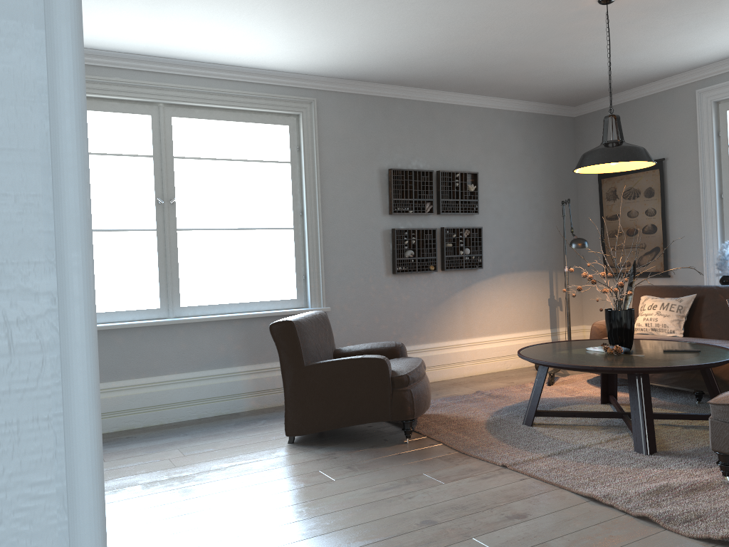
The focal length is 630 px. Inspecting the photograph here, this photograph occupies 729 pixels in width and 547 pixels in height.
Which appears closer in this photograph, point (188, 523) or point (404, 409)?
point (188, 523)

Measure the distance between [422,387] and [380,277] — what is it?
71.4 inches

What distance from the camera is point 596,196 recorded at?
675cm

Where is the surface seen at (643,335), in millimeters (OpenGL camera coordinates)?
(2266, -538, -5120)

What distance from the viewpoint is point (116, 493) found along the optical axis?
10.6ft

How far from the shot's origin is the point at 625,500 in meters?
2.78

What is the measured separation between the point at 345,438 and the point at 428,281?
7.35 ft

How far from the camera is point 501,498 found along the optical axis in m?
2.93

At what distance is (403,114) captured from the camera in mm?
5862

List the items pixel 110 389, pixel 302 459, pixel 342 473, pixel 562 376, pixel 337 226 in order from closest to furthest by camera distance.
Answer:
pixel 342 473 < pixel 302 459 < pixel 110 389 < pixel 337 226 < pixel 562 376

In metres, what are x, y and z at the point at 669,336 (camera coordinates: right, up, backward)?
(2.46, -0.54, -5.08)

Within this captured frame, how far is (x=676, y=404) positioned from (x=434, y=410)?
1734 mm

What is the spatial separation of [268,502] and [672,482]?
1.89 metres

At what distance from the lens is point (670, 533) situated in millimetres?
2484

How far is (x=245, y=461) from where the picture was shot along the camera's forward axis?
368 centimetres

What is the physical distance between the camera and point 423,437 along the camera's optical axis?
13.2 feet

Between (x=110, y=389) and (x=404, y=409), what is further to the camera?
(x=110, y=389)

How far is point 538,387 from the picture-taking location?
13.5 ft

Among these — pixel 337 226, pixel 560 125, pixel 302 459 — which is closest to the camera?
pixel 302 459

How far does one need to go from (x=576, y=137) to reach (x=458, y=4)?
3.43m

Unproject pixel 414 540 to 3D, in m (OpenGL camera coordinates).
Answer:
(0.20, -1.08, -2.52)

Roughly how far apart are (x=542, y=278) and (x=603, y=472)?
3.69m
